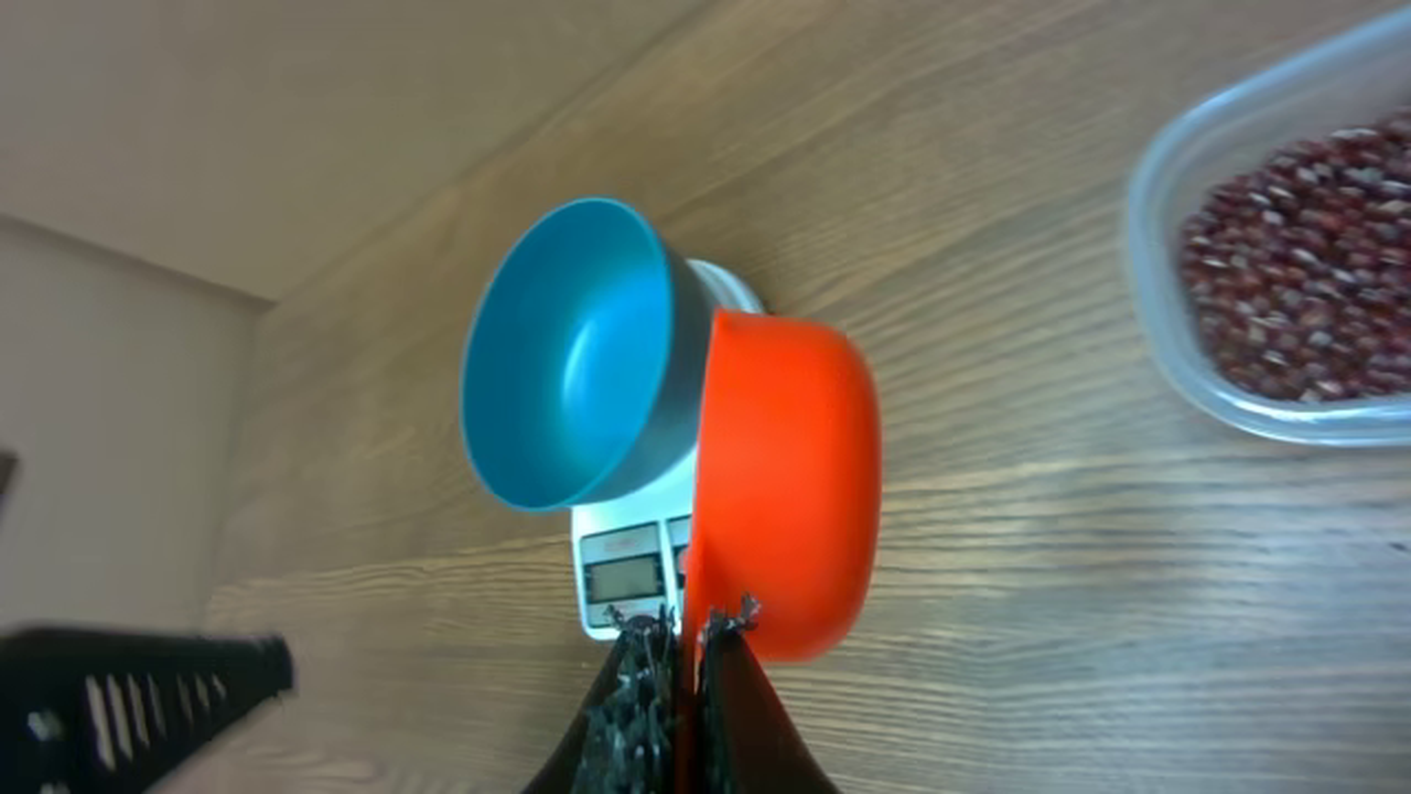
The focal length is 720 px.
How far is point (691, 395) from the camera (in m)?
0.345
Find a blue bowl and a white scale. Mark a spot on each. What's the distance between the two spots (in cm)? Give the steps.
Blue bowl: at (589, 331), depth ≈ 44.8 cm
White scale: at (629, 528), depth ≈ 42.2 cm
Offset across the image ≈ 12.1 cm
Depth offset = 44.8 − 42.2 = 2.6 cm
Straight-line distance = √(offset across the image² + depth offset²) = √(12.1² + 2.6²) = 12.4 cm
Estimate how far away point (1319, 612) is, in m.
0.240
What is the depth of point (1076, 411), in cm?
30.2
